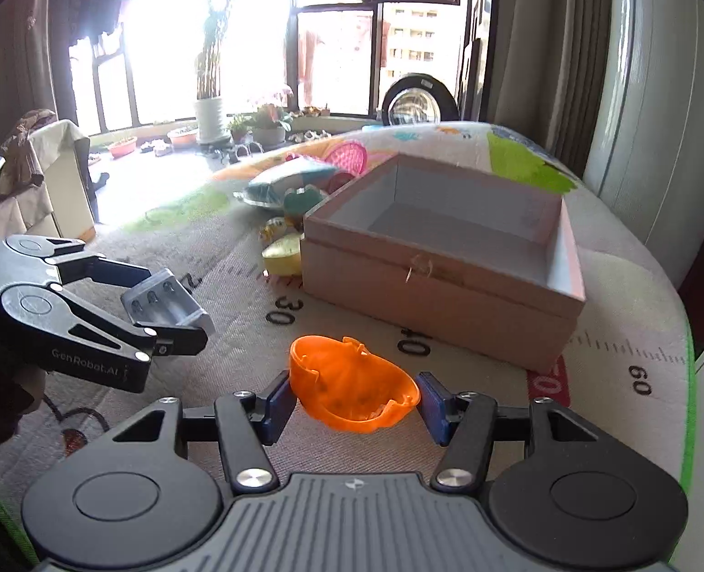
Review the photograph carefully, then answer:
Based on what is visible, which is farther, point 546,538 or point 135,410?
point 135,410

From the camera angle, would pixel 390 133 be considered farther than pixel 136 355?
Yes

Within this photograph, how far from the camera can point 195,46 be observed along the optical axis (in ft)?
6.927

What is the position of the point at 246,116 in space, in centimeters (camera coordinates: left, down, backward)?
(81.2, -131.6, -231.5)

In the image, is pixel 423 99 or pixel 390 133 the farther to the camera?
pixel 423 99

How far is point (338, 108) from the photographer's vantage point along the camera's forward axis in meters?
2.503

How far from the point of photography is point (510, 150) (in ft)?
1.735

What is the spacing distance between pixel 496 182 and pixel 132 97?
12.554 feet

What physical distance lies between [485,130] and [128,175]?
2.560 m

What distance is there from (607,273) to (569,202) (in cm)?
14.7

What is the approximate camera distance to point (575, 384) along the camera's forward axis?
0.202m

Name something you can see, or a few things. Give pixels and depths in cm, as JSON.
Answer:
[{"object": "orange plastic bowl-shaped toy", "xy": [352, 386], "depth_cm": 12.1}]

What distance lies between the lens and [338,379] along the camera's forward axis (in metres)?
0.122

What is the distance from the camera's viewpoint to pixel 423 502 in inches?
1.93

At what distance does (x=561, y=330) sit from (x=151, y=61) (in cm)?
376.6

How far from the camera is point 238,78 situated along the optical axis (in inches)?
94.88

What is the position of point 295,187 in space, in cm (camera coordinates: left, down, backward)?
(6.3, -10.9, -36.5)

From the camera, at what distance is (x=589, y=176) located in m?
0.588
